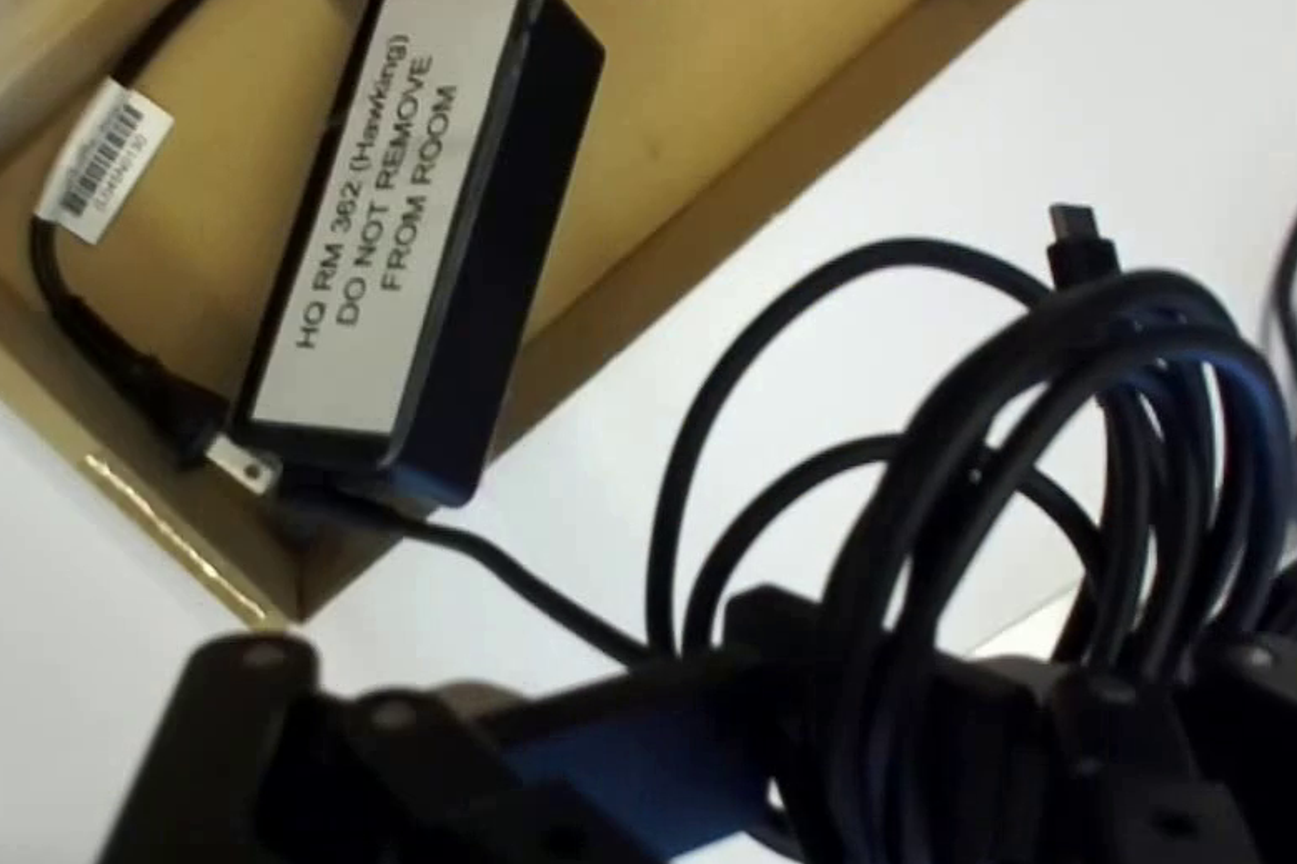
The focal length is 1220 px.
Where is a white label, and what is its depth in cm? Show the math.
Location: (122, 129)
Edge pixels: (61, 225), (142, 95)
Apparent size = √((142 − 61)² + (225 − 95)²) = 153 px
Physical size ≈ 3.9 cm
Depth = focal length × physical size ÷ apparent size = 1220 × 3.9 ÷ 153 = 31.1 cm
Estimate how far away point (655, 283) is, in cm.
34.2
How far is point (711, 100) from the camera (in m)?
0.351
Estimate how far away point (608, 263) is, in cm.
35.8
